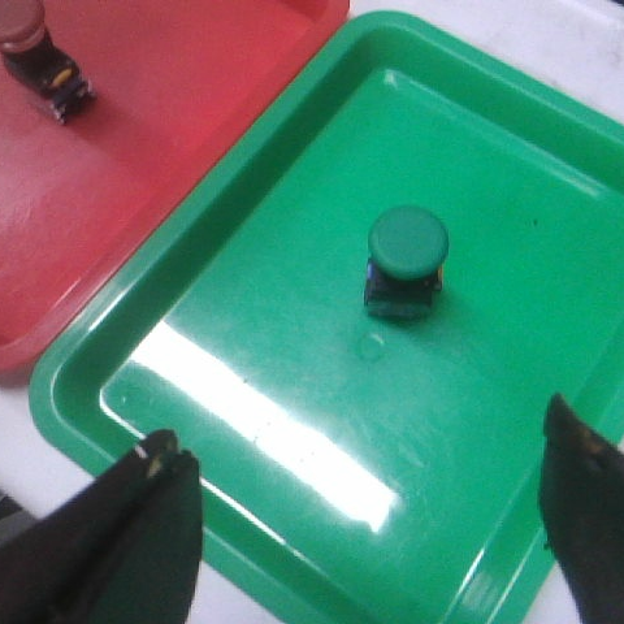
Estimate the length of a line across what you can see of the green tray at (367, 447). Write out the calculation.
Physical size ≈ 32.0 cm
Opposite edges: (231, 579), (512, 69)
Apparent size = sqrt((512 - 231)^2 + (579 - 69)^2) = 582 px
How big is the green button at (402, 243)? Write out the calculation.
Physical size ≈ 3.6 cm
Opposite edges: (369, 243), (447, 243)
Apparent size = 447 - 369 = 78 px
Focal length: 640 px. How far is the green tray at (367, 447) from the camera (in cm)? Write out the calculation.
Distance = focal length * physical size / apparent size = 640 * 32.0 / 582 = 35.2 cm
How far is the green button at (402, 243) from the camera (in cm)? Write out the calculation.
Distance = focal length * physical size / apparent size = 640 * 3.6 / 78 = 29.5 cm
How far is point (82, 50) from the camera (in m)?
0.42
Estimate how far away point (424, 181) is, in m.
0.39
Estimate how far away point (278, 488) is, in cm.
32.3
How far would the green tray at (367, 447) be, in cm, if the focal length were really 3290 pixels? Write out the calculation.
Distance = focal length * physical size / apparent size = 3290 * 32.0 / 582 = 180.9 cm
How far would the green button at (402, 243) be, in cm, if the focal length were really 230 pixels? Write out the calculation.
Distance = focal length * physical size / apparent size = 230 * 3.6 / 78 = 10.6 cm
